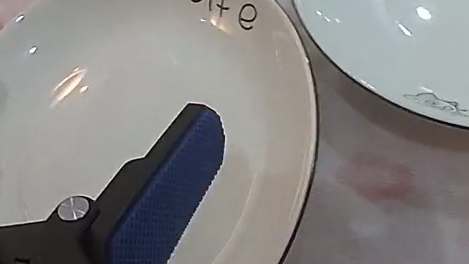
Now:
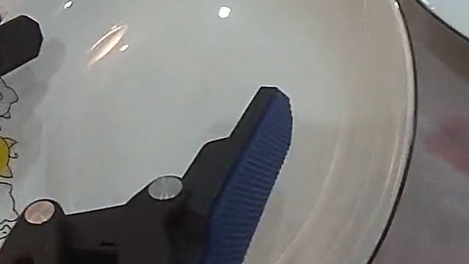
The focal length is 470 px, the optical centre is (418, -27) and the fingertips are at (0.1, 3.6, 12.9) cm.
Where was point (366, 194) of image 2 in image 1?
[276, 214]
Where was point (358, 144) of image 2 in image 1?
[274, 174]
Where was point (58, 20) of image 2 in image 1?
[23, 63]
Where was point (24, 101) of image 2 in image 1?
out of view
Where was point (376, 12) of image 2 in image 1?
[289, 65]
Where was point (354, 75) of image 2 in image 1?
[272, 117]
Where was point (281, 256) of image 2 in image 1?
out of view
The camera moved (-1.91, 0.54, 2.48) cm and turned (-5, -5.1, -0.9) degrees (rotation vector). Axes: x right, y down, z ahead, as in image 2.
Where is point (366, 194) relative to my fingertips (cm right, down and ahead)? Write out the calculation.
Same point in image 1: (276, 214)
Lens distortion: too large to triangulate
Depth by eye ≈ 11.3 cm
Right of the camera ≈ -1.4 cm
Down from the camera ≈ 5.8 cm
From the fingertips = (right, down, depth) - fingertips = (-1.4, 5.8, 11.3) - (0.1, 3.6, 12.9) = (-1.5, 2.2, -1.6) cm
Between the fingers? maybe
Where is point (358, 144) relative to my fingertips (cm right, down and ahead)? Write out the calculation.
Same point in image 1: (274, 174)
Lens distortion: too large to triangulate
Depth by eye ≈ 13.3 cm
Right of the camera ≈ -1.8 cm
Down from the camera ≈ 5.1 cm
From the fingertips = (right, down, depth) - fingertips = (-1.8, 5.1, 13.3) - (0.1, 3.6, 12.9) = (-1.9, 1.5, 0.4) cm
Between the fingers? maybe
